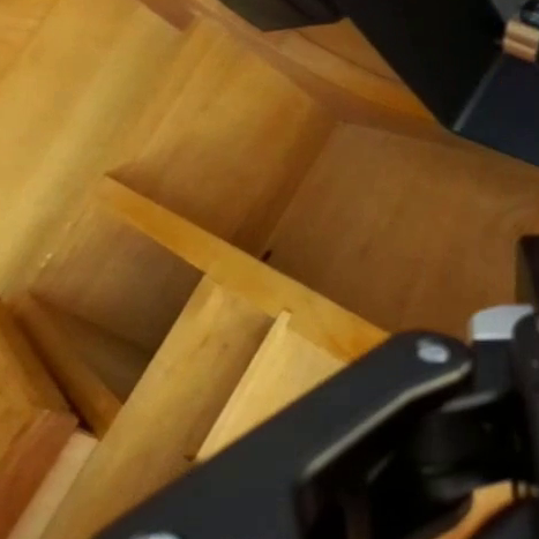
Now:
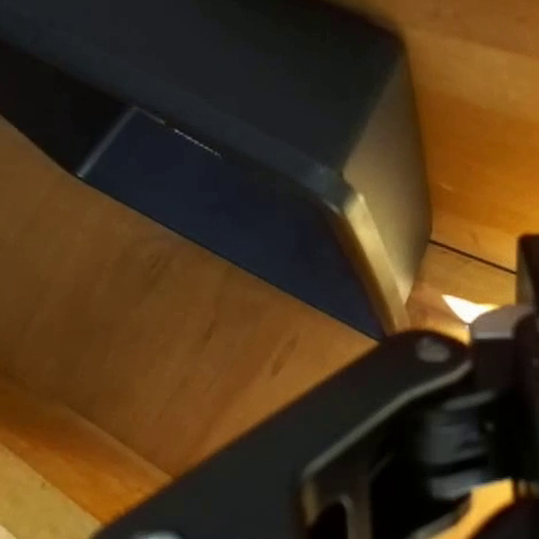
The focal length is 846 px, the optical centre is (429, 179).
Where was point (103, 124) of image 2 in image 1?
[474, 75]
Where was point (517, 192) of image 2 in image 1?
out of view
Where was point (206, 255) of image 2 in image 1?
out of view
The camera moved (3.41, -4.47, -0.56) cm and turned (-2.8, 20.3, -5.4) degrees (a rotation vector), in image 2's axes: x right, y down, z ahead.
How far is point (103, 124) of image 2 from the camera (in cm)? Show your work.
Same point in image 1: (474, 75)
Lens distortion: small
Corrected for the turn = (474, 75) rotated by (2.8, -20.3, 5.4) degrees = (178, 17)
Parallax in y = 17 - 124 = -107 px
Pixels from centre = 17 - 179 = -162 px
Depth = (focal length * move down - pixels from centre * move ahead) / parallax = (846 * (-4.47) - (-162) * (-0.56)) / (-107) = (-3781.62 - 90.72) / (-107) = -3872.34 / (-107) = 36.2 cm
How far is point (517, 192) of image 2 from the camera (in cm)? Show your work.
Same point in image 1: out of view, so can't triangulate
Depth by eye: about 27.0 cm
